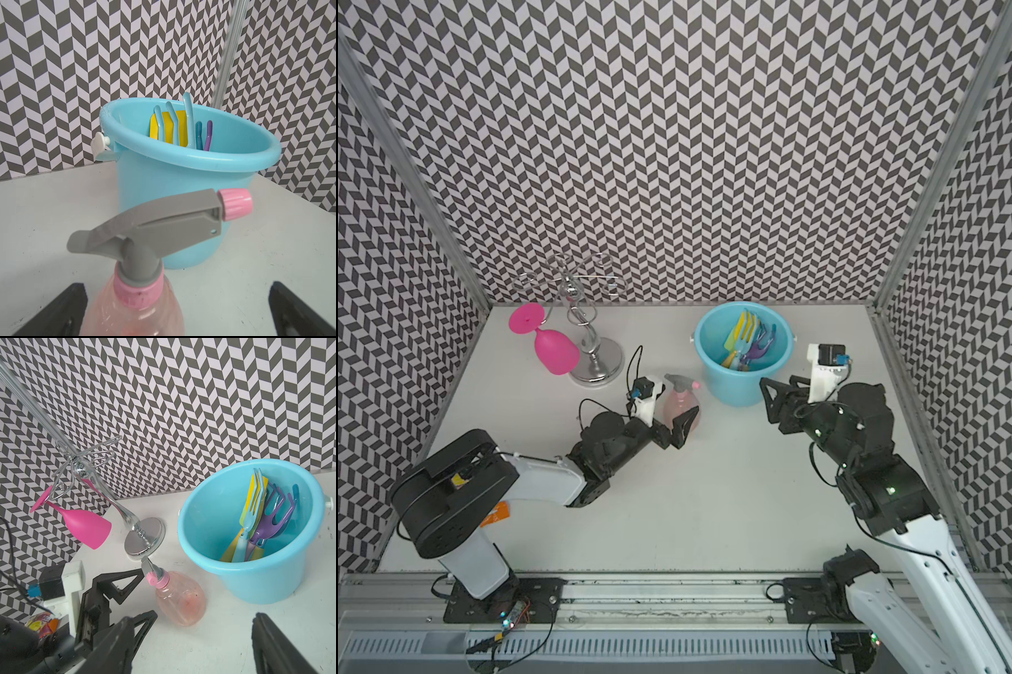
lateral delta fingertips to the pale blue bucket at pixel (x=173, y=185)
Answer:
Estimate: 0.4 inches to the right.
The pale blue bucket at pixel (x=173, y=185) — how far ahead of the fingertips along the approach axis?
Answer:
3.9 inches or so.
